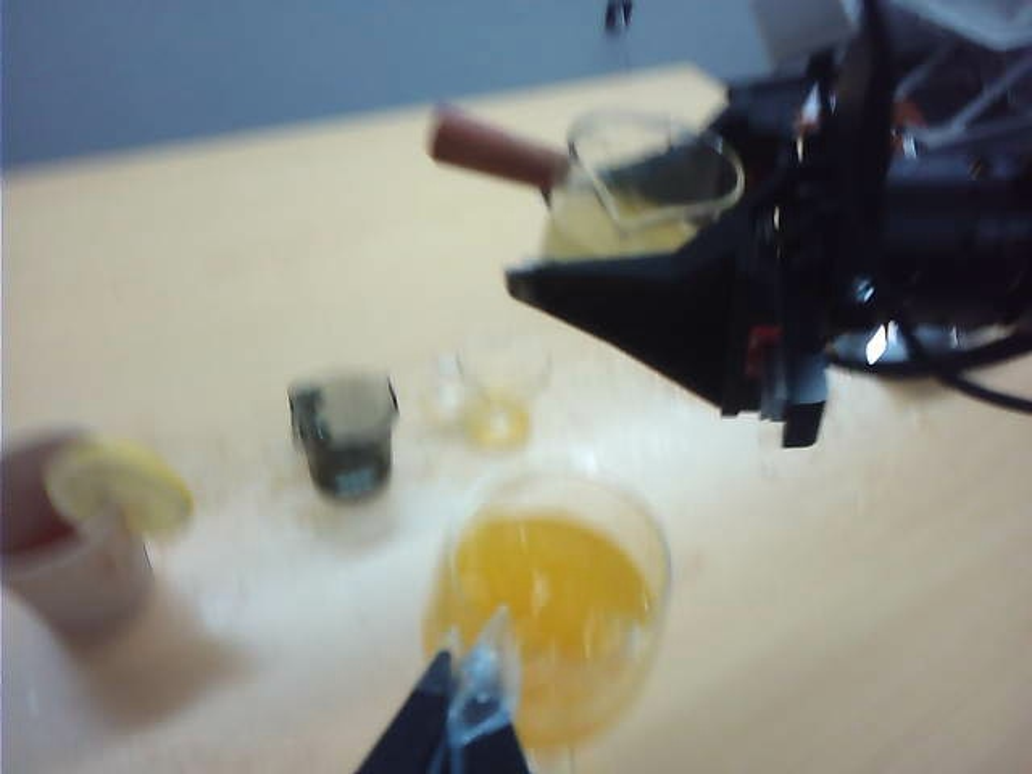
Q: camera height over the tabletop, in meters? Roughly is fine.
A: 0.38
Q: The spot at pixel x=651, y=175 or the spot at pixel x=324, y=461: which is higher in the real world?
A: spot at pixel x=651, y=175
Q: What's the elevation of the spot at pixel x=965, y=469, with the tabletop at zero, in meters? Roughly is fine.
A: 0.00
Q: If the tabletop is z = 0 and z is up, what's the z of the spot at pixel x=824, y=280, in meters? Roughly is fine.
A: 0.25
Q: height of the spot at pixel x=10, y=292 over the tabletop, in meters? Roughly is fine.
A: 0.00
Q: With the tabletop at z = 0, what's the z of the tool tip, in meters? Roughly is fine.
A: 0.29
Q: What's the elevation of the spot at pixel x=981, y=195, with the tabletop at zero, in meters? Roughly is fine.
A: 0.28
